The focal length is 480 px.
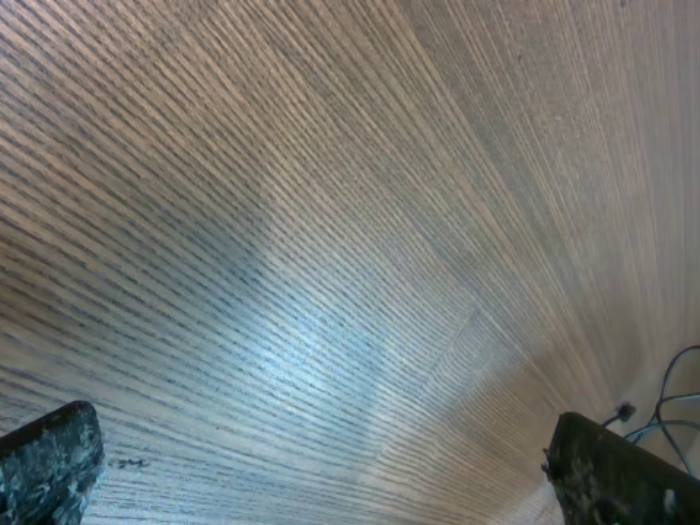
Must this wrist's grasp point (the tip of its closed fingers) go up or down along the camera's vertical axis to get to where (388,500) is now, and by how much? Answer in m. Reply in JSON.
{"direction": "down", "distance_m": 0.079}

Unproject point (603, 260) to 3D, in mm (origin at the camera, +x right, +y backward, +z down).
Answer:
(156, -297, -1)

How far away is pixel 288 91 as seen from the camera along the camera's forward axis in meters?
0.121

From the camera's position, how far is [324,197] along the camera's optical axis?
5.50 inches

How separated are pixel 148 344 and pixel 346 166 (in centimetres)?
7.4

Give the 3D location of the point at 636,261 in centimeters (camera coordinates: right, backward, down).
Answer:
(20.2, -34.1, 0.0)

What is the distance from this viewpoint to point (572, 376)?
334 mm

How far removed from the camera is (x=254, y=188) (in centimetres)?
12.4

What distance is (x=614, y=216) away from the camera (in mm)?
286

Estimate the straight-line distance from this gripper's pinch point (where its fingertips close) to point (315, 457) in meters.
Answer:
0.092

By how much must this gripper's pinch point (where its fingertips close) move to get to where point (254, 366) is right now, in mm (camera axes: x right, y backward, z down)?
(-25, -49, -2)

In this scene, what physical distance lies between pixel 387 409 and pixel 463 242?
75 mm

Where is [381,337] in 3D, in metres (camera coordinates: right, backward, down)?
(0.012, -0.180, 0.028)

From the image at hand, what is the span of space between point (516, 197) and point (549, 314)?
0.095m

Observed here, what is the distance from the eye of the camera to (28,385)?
0.102 meters

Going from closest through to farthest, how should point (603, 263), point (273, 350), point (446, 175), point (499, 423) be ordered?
point (273, 350), point (446, 175), point (499, 423), point (603, 263)

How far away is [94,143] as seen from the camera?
9.6 centimetres

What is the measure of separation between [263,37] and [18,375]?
0.313ft

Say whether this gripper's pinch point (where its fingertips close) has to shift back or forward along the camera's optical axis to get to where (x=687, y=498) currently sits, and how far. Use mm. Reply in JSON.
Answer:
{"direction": "back", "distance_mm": 32}

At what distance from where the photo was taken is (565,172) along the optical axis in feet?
0.751

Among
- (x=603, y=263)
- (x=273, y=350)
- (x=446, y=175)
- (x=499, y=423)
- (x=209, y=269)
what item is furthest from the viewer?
(x=603, y=263)

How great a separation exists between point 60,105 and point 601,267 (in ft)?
0.989

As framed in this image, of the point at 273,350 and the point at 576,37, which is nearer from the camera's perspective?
the point at 273,350

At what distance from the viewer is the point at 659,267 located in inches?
15.04

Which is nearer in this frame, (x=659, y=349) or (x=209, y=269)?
(x=209, y=269)

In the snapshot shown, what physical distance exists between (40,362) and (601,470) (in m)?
0.115

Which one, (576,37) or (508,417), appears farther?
(508,417)
